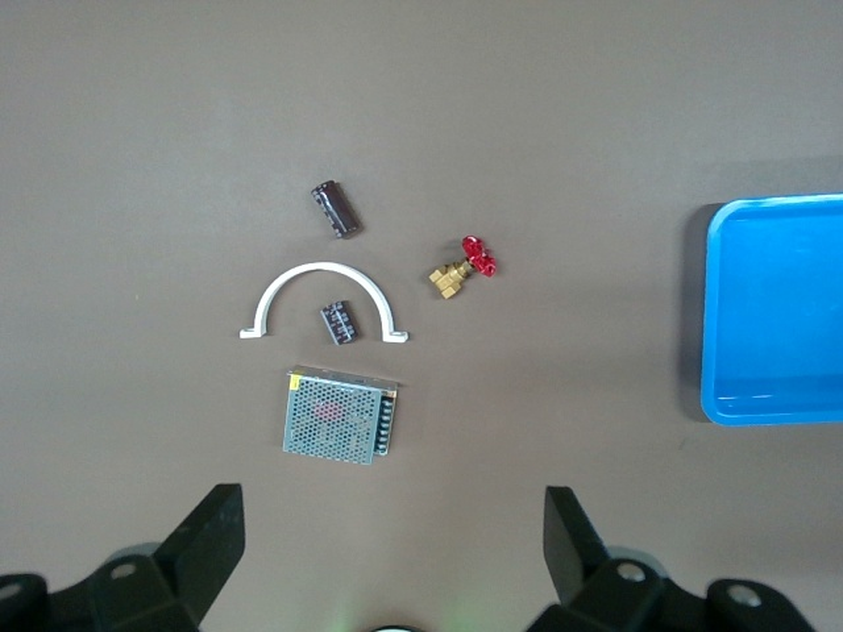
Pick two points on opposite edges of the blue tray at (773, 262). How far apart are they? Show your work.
True size ≈ 26.1 cm
Edge pixels: (771, 198), (771, 423)
Size in pixels = 423 − 198 = 225 px
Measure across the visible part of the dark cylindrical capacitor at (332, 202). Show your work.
True size ≈ 6.5 cm
Edge pixels: (321, 184), (351, 234)
Size in pixels = √((351 − 321)² + (234 − 184)²) = 58 px
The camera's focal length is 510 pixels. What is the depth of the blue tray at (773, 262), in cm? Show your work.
Depth = focal length × true size ÷ size in pixels = 510 × 26.1 ÷ 225 = 59.2 cm
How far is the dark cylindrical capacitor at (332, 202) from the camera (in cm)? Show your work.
Depth = focal length × true size ÷ size in pixels = 510 × 6.5 ÷ 58 = 57.2 cm
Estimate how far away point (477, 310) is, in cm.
61.8
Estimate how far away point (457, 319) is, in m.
0.62
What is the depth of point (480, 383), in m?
0.63
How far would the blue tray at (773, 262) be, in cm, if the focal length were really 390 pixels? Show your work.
Depth = focal length × true size ÷ size in pixels = 390 × 26.1 ÷ 225 = 45.2 cm
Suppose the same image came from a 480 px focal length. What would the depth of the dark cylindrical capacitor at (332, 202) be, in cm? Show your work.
Depth = focal length × true size ÷ size in pixels = 480 × 6.5 ÷ 58 = 53.8 cm
